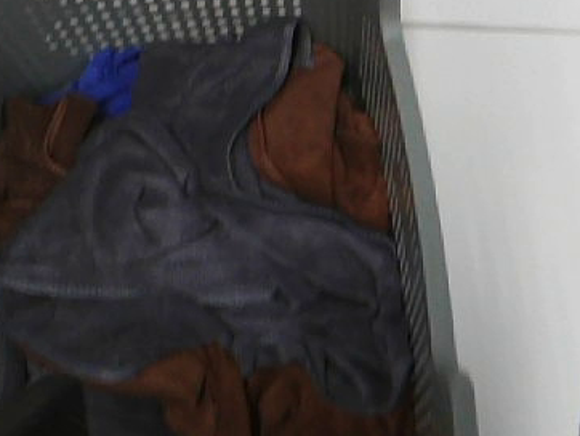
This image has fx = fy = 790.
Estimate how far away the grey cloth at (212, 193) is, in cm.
51.6
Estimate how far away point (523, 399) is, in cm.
50.2
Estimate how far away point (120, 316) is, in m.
0.465
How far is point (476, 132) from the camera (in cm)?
56.5
